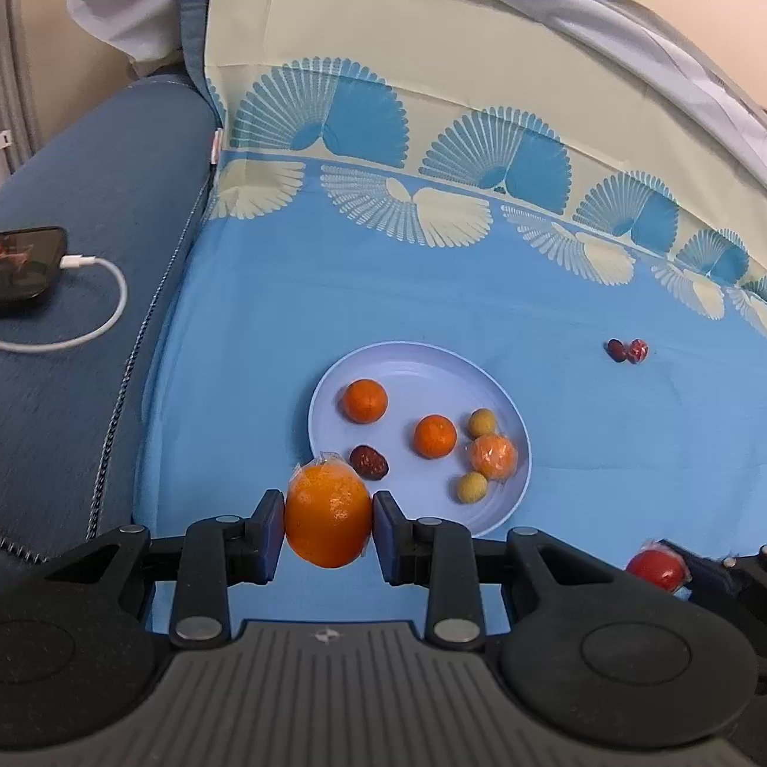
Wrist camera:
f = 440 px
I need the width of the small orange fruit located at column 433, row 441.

0.037 m.

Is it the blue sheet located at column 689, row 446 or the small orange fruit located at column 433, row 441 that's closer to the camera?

The small orange fruit.

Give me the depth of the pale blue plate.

0.419 m.

